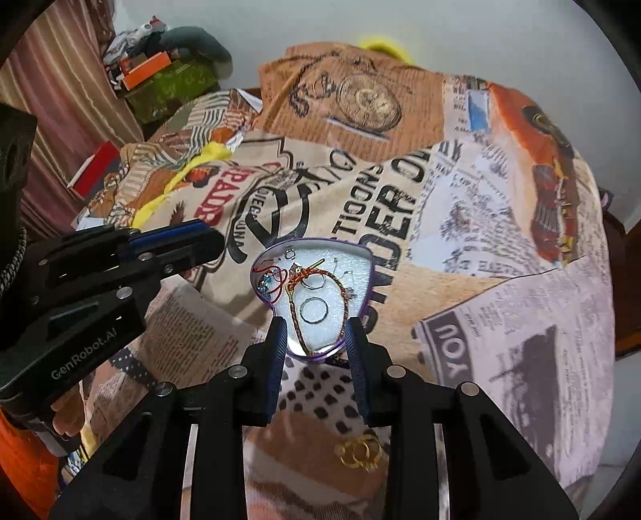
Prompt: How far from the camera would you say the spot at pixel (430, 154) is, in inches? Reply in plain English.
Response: From the viewpoint of this photo, the spot at pixel (430, 154) is 9.9 in away.

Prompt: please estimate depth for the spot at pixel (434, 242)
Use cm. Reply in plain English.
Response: The distance from the camera to the spot at pixel (434, 242) is 21.3 cm.

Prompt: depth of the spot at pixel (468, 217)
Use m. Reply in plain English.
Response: The camera sees the spot at pixel (468, 217) at a depth of 0.210 m.

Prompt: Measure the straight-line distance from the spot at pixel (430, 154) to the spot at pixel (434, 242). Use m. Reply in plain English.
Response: Taking depth into account, the spot at pixel (430, 154) and the spot at pixel (434, 242) are 0.121 m apart.

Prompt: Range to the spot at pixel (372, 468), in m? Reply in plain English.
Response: The distance between the lens and the spot at pixel (372, 468) is 0.111 m.

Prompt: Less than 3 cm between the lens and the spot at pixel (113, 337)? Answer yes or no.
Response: no

